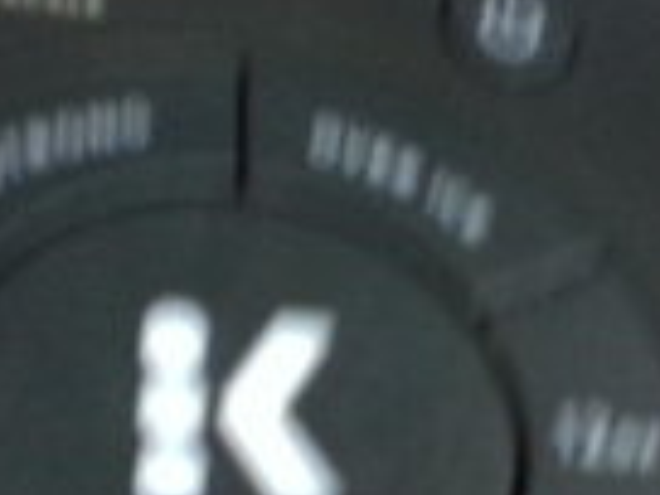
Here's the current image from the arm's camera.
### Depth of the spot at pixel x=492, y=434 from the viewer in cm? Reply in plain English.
The photo places the spot at pixel x=492, y=434 at a depth of 10.3 centimetres.

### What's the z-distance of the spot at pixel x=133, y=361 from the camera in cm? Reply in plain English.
From where the picture was taken, the spot at pixel x=133, y=361 is about 10.1 centimetres away.

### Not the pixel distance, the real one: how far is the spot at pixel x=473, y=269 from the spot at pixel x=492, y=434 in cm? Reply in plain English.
The actual distance between the spot at pixel x=473, y=269 and the spot at pixel x=492, y=434 is close to 1.4 centimetres.

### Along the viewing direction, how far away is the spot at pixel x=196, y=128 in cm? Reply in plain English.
The distance between the lens and the spot at pixel x=196, y=128 is 11.4 centimetres.

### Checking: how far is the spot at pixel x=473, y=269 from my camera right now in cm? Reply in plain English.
In this image, the depth of the spot at pixel x=473, y=269 is roughly 11.1 centimetres.

